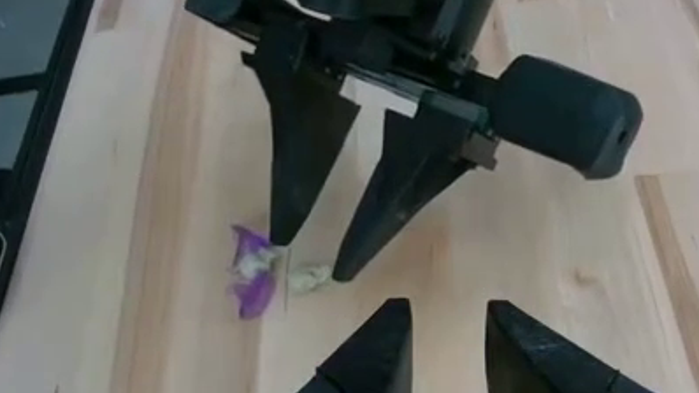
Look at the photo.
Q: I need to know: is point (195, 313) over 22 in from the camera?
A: nope
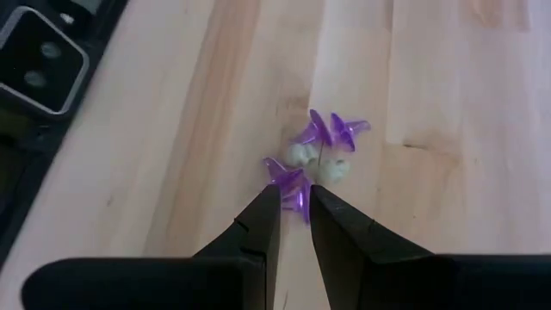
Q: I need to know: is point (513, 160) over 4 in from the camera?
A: yep
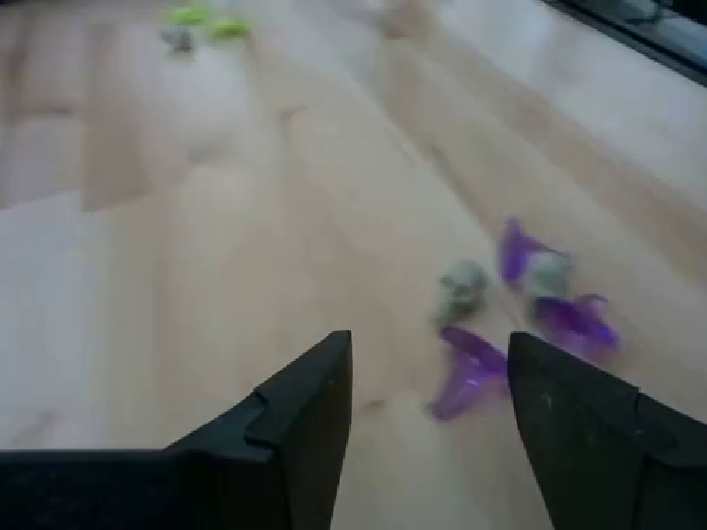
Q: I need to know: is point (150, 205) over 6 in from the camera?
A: yep
